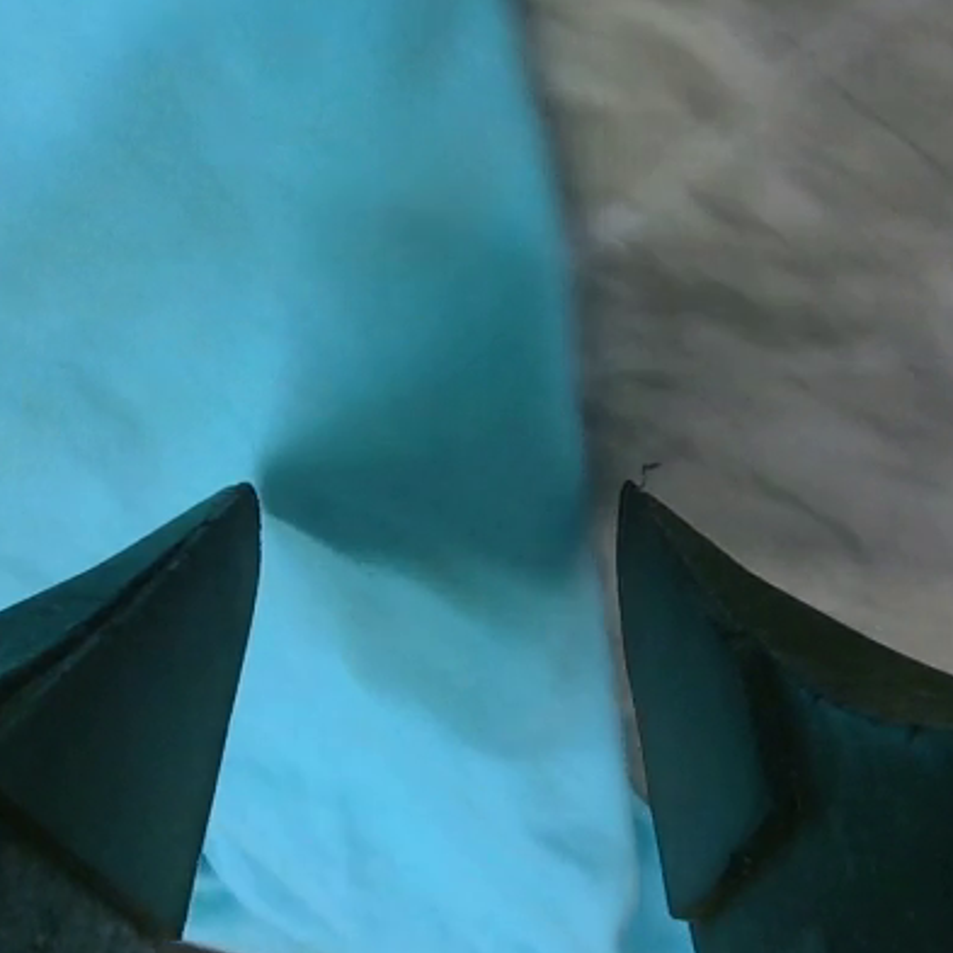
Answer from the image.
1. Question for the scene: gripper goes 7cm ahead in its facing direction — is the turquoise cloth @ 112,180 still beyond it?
No.
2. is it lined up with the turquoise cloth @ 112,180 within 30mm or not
No.
